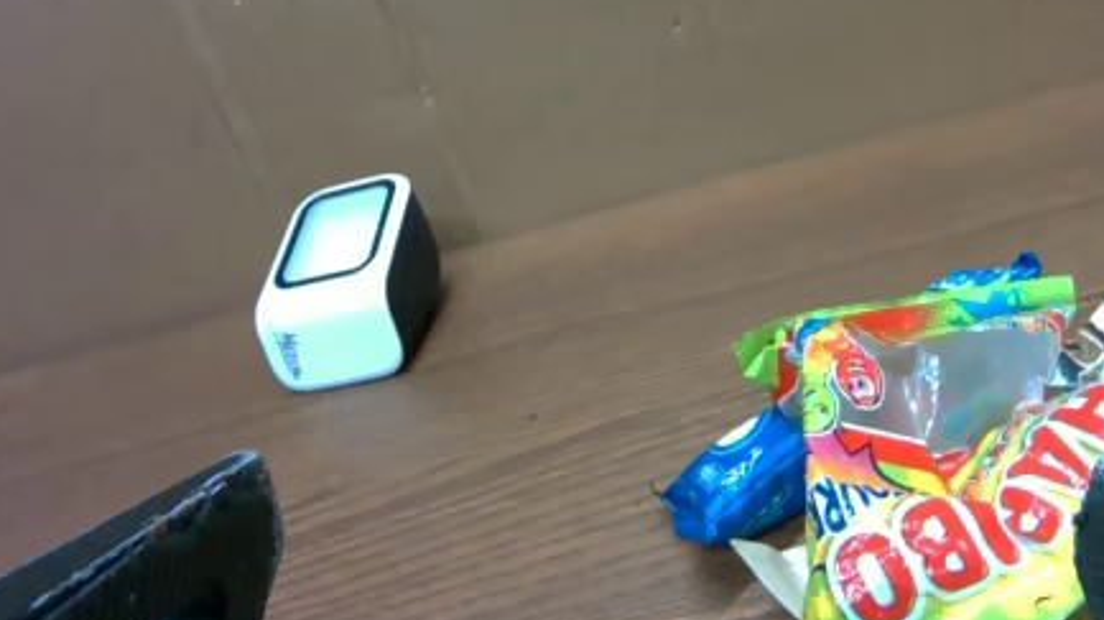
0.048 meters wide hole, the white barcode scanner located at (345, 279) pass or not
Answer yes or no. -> no
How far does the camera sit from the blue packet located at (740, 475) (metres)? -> about 0.304 meters
